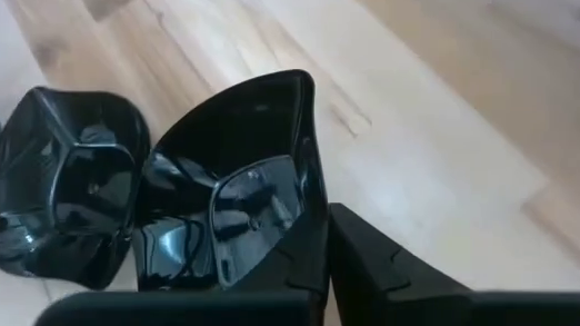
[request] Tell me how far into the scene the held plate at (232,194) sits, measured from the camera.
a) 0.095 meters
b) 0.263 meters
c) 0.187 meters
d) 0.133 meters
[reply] d) 0.133 meters
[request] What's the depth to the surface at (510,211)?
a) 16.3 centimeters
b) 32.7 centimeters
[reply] a) 16.3 centimeters
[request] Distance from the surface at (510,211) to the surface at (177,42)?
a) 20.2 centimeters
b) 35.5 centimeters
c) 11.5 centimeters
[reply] a) 20.2 centimeters
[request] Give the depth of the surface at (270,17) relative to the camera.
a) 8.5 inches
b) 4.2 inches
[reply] a) 8.5 inches
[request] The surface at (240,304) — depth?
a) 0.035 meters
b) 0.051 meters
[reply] a) 0.035 meters
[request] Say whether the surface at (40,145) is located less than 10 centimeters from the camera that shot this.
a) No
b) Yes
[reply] a) No
